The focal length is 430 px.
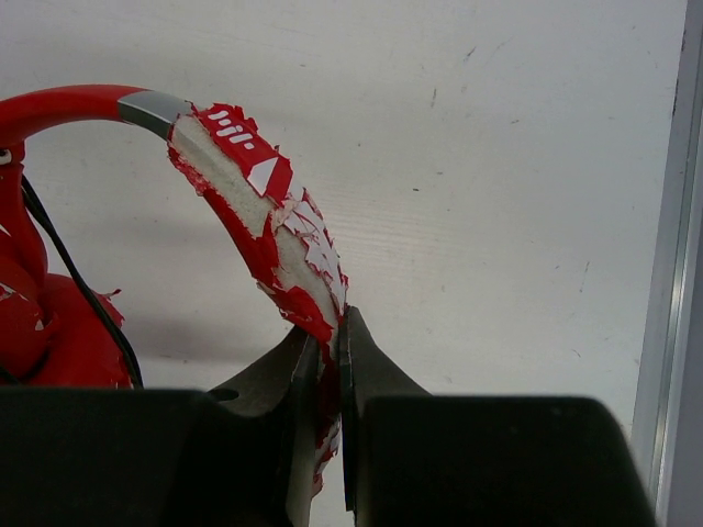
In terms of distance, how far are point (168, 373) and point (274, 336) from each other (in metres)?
0.08

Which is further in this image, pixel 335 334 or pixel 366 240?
pixel 366 240

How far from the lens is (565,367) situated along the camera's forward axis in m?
0.32

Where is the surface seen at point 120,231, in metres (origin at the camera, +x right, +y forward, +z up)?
(-0.160, 0.294, 0.027)

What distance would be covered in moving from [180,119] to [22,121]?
51 mm

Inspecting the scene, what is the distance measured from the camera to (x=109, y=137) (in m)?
0.29

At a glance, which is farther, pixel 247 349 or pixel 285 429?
pixel 247 349

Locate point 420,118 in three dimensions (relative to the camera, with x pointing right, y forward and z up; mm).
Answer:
(50, 313, 111)

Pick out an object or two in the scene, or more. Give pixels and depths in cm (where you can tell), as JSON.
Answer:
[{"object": "thin black cord", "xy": [77, 276]}, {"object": "rail", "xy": [672, 276], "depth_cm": 34.3}, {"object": "red ear cup", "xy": [54, 331], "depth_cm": 15.7}]

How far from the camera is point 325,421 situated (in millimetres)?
114

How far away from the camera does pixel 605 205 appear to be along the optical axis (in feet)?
1.06

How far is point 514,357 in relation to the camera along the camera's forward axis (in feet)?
1.04

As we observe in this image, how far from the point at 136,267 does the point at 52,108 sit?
200mm

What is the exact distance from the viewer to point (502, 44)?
0.32 m

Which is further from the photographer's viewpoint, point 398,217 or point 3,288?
point 398,217

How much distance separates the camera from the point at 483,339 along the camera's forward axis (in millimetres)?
315

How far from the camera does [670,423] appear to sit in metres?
0.34

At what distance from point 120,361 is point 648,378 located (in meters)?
0.36
